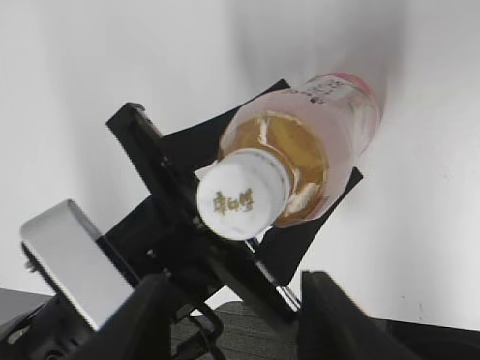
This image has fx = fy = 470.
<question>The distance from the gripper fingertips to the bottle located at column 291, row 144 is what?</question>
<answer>90 mm away.</answer>
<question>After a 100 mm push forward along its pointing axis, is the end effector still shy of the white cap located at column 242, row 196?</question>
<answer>no</answer>
